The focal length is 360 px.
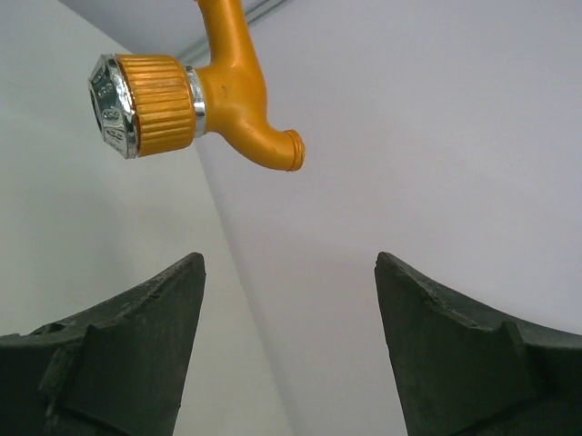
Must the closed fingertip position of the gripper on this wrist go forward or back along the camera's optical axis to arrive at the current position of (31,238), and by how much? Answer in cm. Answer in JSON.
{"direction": "forward", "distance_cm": 24.0}

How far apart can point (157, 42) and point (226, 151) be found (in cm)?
32.2

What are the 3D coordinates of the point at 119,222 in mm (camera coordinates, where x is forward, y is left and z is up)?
(518, 256, -7)

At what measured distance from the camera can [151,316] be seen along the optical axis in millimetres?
91

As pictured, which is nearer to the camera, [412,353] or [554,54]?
[412,353]

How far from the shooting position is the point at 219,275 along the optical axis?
2.300 feet

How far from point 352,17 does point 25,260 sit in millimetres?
764

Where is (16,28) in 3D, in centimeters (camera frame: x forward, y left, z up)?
(49.6, 38.9, 26.6)

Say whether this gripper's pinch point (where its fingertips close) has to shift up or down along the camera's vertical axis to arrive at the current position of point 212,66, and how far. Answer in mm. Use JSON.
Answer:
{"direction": "up", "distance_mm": 79}

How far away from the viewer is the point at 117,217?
20.43 inches

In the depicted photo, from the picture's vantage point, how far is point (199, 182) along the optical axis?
31.12 inches

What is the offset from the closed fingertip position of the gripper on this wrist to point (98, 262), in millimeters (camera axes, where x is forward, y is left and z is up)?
(307, 251, -41)

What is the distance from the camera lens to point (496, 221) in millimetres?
643

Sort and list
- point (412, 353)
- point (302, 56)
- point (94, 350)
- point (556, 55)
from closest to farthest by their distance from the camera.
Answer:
point (94, 350) < point (412, 353) < point (556, 55) < point (302, 56)

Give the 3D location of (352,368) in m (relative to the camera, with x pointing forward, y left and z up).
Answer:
(0.705, -0.116, -0.300)

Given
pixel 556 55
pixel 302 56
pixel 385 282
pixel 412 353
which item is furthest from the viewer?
pixel 302 56

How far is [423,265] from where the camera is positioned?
681 millimetres

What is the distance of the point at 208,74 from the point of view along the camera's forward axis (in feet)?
0.47

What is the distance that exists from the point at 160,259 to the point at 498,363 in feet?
1.85

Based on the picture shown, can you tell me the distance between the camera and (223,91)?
0.14m

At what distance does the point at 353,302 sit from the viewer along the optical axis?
71.8cm

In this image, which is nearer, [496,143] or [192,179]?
[496,143]

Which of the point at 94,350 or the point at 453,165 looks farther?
the point at 453,165

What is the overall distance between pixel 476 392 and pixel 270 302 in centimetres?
73.0

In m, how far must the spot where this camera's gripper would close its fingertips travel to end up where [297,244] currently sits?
0.62

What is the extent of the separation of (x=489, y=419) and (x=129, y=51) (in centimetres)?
92.8

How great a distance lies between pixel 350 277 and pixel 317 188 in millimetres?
201
